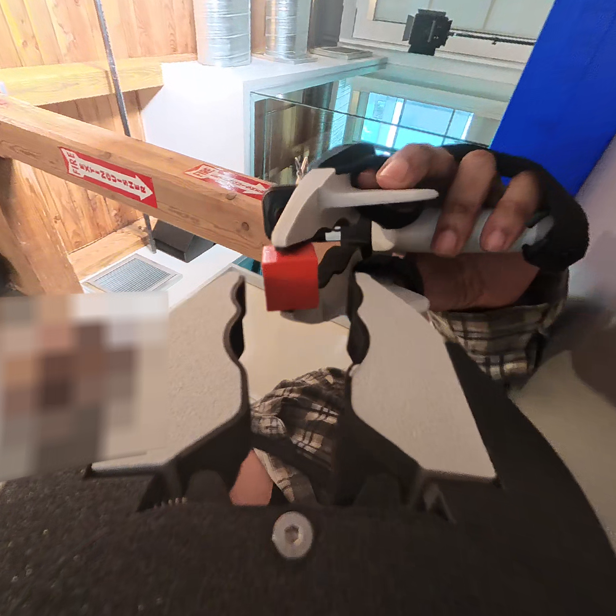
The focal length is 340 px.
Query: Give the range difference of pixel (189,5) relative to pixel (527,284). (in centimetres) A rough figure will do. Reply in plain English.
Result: It's 244 cm deeper.
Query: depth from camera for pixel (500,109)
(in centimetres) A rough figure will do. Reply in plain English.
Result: 398 cm from the camera.
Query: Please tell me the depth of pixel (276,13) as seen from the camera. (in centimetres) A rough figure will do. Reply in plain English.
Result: Pixel (276,13) sits about 276 cm away.
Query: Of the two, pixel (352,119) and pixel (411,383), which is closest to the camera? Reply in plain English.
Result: Pixel (411,383) sits closer.
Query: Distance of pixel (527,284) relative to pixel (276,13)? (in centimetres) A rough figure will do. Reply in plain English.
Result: ~356 cm
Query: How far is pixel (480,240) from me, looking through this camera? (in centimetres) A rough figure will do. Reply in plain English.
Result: Somewhere near 17 cm.
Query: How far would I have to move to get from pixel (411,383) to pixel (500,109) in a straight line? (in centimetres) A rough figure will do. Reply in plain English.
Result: Best guess: 506 cm.
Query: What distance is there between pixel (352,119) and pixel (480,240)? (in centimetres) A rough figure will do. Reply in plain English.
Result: Best guess: 477 cm.
